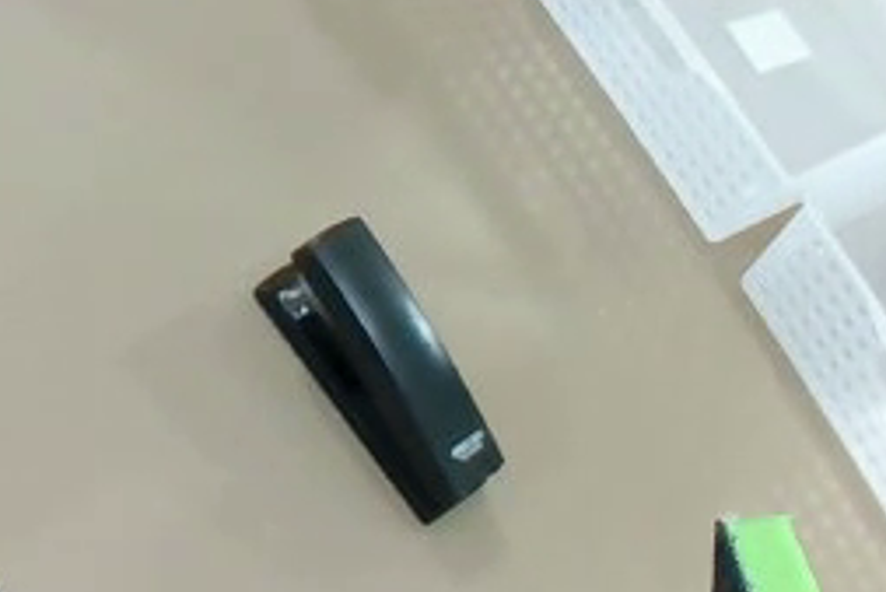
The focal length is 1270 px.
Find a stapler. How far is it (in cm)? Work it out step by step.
Position in the image: (379, 373)
Opposite edges: (299, 246), (478, 489)
Size in the image = sqrt((478 - 299)^2 + (489 - 246)^2) = 302 px
Real size: about 11.4 cm
Distance from the camera = focal length * real size / size in the image = 1270 * 11.4 / 302 = 47.9 cm
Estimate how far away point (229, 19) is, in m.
0.592
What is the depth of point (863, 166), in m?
0.557
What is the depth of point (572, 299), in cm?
56.1
